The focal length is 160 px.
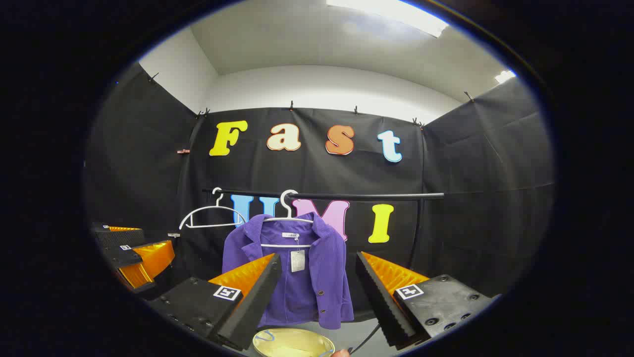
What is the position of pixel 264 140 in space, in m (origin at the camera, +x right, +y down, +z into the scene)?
(-0.374, -0.333, 1.038)

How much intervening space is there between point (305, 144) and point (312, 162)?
15.7 cm

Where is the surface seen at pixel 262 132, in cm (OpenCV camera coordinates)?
(-39.8, -41.1, 104.6)

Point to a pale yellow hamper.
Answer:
[293, 343]

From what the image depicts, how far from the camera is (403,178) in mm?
1040

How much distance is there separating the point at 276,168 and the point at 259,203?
0.923 ft

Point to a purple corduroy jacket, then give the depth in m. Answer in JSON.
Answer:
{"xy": [302, 269], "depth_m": 0.450}

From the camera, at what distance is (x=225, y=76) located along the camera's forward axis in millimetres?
1223

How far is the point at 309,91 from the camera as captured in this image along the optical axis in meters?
1.337

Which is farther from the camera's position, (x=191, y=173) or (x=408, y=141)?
(x=408, y=141)

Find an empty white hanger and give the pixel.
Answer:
(210, 215)

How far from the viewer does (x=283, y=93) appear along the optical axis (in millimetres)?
1312

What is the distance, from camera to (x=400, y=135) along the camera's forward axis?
1102 mm

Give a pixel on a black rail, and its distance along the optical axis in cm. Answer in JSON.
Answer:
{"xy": [327, 196], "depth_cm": 42.7}

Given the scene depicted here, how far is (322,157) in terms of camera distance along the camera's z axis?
103.7 cm

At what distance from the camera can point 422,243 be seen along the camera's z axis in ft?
3.011

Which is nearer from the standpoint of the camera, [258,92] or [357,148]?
[357,148]

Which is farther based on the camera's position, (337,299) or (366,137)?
(366,137)

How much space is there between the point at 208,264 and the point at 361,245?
1124 mm

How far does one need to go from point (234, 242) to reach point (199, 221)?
29.75 inches

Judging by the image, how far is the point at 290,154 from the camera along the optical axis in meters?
1.032
